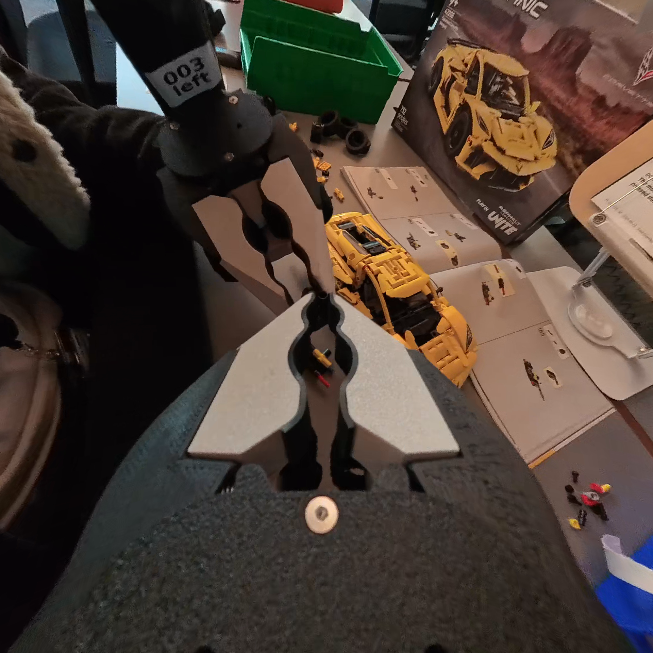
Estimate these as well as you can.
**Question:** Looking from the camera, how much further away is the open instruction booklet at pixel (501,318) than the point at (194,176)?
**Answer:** 23 centimetres

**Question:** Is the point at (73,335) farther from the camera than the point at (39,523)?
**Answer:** Yes

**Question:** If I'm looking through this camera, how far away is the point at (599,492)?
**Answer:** 31 centimetres

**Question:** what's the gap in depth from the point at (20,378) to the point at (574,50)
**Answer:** 13 centimetres

